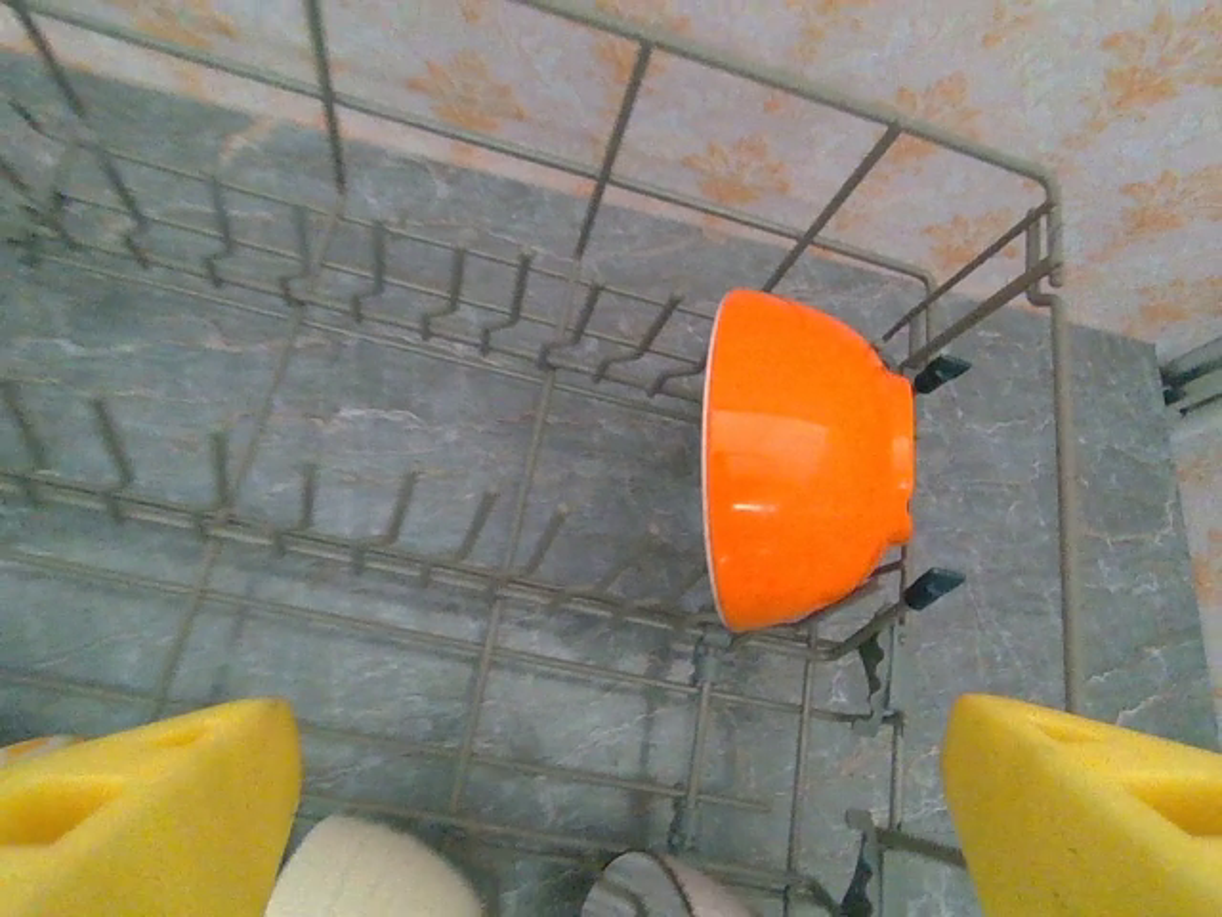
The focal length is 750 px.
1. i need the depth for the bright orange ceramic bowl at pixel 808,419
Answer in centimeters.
Around 21.5 centimeters
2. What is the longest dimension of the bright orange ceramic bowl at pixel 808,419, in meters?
Around 0.098 meters
